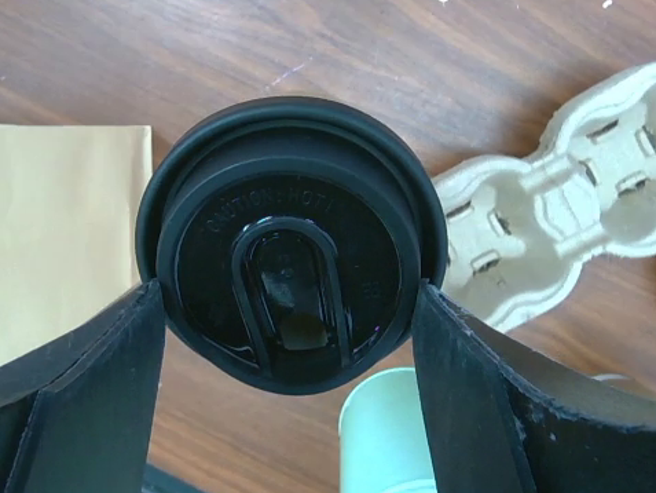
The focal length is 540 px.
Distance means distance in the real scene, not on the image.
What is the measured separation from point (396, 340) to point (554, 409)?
3.26 inches

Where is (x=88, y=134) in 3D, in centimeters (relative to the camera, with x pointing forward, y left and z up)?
(39.1, 18.0, 8.4)

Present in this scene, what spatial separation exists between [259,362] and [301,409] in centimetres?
30.9

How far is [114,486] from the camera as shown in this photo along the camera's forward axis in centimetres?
9.8

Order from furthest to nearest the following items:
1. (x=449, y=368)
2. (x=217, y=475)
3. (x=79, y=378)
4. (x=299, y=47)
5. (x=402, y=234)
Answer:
(x=217, y=475) > (x=299, y=47) > (x=402, y=234) > (x=449, y=368) > (x=79, y=378)

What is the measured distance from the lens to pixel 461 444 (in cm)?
10.2

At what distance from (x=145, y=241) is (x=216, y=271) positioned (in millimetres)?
23

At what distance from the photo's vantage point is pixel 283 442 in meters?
0.451

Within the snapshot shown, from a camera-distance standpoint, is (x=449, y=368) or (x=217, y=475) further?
(x=217, y=475)

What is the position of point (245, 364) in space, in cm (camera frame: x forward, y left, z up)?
(15.2, 2.3, -3.3)

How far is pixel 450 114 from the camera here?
388 mm

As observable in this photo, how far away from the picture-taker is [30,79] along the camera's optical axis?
1.270 feet

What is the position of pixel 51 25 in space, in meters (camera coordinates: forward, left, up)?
(0.378, 0.204, 0.163)

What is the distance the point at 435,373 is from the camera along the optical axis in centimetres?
12.0

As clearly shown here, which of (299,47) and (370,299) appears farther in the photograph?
(299,47)

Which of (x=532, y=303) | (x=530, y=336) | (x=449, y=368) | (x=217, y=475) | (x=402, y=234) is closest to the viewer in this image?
(x=449, y=368)

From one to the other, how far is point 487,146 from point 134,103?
261 mm

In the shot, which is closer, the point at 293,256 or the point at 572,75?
the point at 293,256

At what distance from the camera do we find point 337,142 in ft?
0.451

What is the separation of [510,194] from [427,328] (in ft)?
0.810

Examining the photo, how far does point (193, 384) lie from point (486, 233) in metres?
0.258

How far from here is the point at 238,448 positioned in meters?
0.454

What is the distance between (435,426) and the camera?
0.121m
